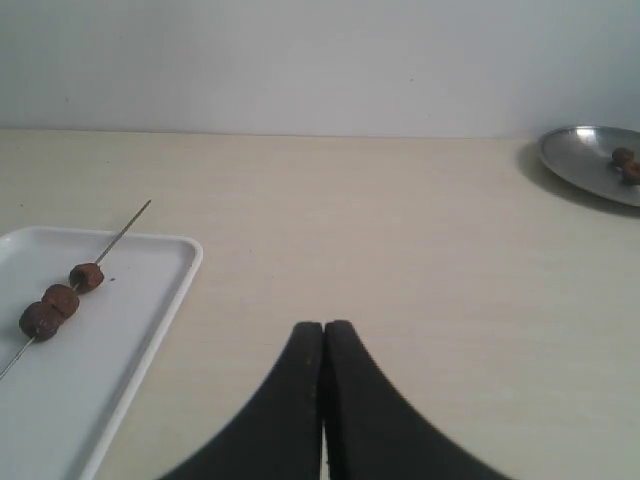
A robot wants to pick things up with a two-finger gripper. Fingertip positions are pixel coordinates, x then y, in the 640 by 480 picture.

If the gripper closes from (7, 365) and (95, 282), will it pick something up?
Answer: No

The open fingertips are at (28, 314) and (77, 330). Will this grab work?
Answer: Yes

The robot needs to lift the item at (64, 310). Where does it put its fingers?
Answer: [[1, 327], [101, 299]]

